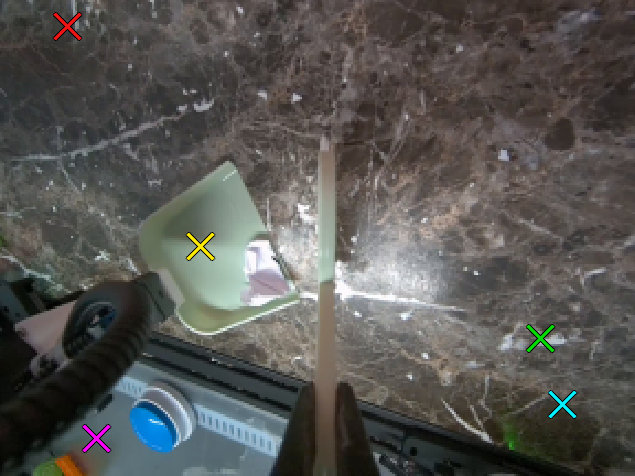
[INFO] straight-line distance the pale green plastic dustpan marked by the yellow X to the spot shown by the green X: 12.0 inches.
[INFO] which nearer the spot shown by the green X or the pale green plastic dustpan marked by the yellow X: The spot shown by the green X.
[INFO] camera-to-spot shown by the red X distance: 10.1 inches.
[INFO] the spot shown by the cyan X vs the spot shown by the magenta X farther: The spot shown by the magenta X.
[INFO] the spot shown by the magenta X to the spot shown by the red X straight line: 23.4 inches.
